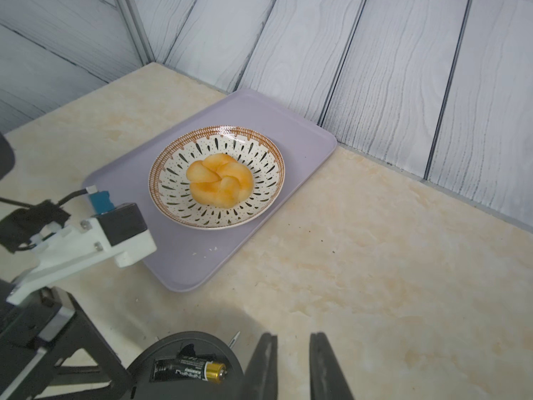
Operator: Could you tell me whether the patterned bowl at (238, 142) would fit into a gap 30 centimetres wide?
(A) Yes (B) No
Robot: (A) Yes
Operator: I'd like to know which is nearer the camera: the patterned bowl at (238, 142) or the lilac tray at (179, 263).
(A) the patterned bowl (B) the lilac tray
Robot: (B) the lilac tray
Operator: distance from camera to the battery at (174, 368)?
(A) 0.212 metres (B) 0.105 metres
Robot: (A) 0.212 metres
